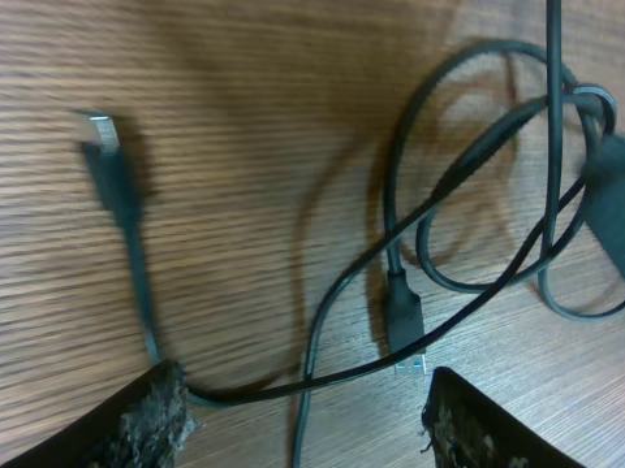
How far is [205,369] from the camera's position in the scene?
0.128 meters

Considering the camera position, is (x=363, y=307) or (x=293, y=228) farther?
(x=363, y=307)

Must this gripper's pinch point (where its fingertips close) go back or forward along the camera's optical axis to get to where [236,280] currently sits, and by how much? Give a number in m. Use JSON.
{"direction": "forward", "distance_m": 0.029}

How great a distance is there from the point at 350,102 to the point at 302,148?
21mm

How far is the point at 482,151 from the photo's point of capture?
0.161 meters

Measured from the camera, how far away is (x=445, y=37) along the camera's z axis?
0.452ft

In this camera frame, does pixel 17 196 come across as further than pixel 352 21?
No

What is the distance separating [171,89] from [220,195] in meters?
0.029

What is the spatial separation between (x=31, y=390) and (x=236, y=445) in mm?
68

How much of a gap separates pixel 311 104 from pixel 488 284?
12.5cm

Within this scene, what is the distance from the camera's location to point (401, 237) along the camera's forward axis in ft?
0.508

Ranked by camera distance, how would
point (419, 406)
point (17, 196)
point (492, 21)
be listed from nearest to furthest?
1. point (17, 196)
2. point (492, 21)
3. point (419, 406)

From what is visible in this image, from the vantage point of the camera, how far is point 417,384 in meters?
0.188

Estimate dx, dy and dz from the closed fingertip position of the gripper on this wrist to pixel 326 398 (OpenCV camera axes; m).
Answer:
(0.006, 0.029, 0.065)

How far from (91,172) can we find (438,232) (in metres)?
0.121

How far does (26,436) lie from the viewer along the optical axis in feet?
0.349

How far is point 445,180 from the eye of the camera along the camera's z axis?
0.514 ft

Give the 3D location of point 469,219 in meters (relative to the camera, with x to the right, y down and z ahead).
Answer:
(0.064, -0.006, 0.172)

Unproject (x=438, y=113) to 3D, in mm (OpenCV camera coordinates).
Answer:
(43, -42, 146)

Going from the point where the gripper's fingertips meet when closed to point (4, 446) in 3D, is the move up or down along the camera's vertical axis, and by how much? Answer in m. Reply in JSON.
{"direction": "down", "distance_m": 0.019}

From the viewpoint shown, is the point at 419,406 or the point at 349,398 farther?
the point at 419,406

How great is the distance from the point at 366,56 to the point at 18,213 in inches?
3.90

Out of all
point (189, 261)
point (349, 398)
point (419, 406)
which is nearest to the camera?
point (189, 261)

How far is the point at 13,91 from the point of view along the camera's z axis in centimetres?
8.5

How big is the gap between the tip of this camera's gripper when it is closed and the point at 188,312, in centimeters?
4.4

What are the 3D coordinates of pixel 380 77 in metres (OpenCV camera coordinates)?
(0.021, -0.048, 0.129)

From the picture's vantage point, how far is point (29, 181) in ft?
0.297
